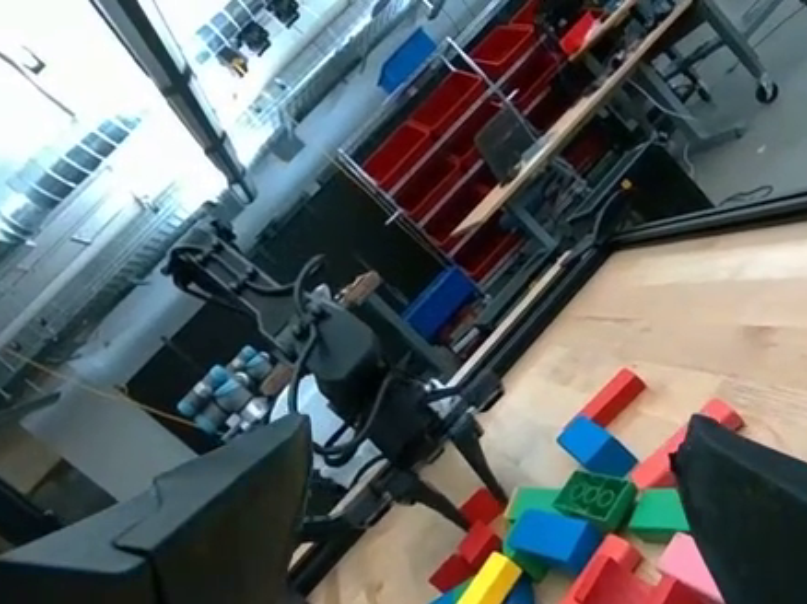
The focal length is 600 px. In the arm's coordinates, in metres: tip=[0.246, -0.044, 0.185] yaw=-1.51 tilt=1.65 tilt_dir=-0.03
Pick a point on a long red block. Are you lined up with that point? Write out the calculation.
Long red block: pixel (651, 476)
Going straight down, the gripper lands: below the image
Error right in the image: about -0.016 m
Error up in the image: about 0.240 m
Image right, in the arm's axes = (cos(yaw), sin(yaw)) = (cos(-1.51), sin(-1.51)) = (0.061, -0.998)
Image up, in the arm's axes = (-sin(yaw), cos(yaw)) = (0.998, 0.061)
Move = error right * image right + error up * image up = -0.016 * (0.061, -0.998) + 0.240 * (0.998, 0.061) = (0.239, 0.031) m
New position = tip + move = (0.246, -0.044) + (0.239, 0.031) = (0.485, -0.013) m
Distance to move = sqrt(0.239^2 + 0.031^2) = 0.241 m
Lined up (within 0.02 m)? 0.241 >= 0.02, so no
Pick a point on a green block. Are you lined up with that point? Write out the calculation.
Green block: pixel (658, 514)
Going straight down, the gripper lands: below the image
Error right in the image: about -0.026 m
Error up in the image: about 0.207 m
Image right, in the arm's axes = (cos(yaw), sin(yaw)) = (cos(-1.51), sin(-1.51)) = (0.061, -0.998)
Image up, in the arm's axes = (-sin(yaw), cos(yaw)) = (0.998, 0.061)
Move = error right * image right + error up * image up = -0.026 * (0.061, -0.998) + 0.207 * (0.998, 0.061) = (0.205, 0.039) m
New position = tip + move = (0.246, -0.044) + (0.205, 0.039) = (0.451, -0.005) m
Distance to move = sqrt(0.205^2 + 0.039^2) = 0.209 m
Lined up (within 0.02 m)? 0.209 >= 0.02, so no
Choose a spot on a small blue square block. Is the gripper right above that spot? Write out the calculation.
Small blue square block: pixel (590, 442)
Going straight down, the gripper lands: below the image
Error right in the image: about -0.035 m
Error up in the image: about 0.298 m
Image right, in the arm's axes = (cos(yaw), sin(yaw)) = (cos(-1.51), sin(-1.51)) = (0.061, -0.998)
Image up, in the arm's axes = (-sin(yaw), cos(yaw)) = (0.998, 0.061)
Move = error right * image right + error up * image up = -0.035 * (0.061, -0.998) + 0.298 * (0.998, 0.061) = (0.295, 0.053) m
New position = tip + move = (0.246, -0.044) + (0.295, 0.053) = (0.541, 0.009) m
Distance to move = sqrt(0.295^2 + 0.053^2) = 0.300 m
Lined up (within 0.02 m)? 0.300 >= 0.02, so no
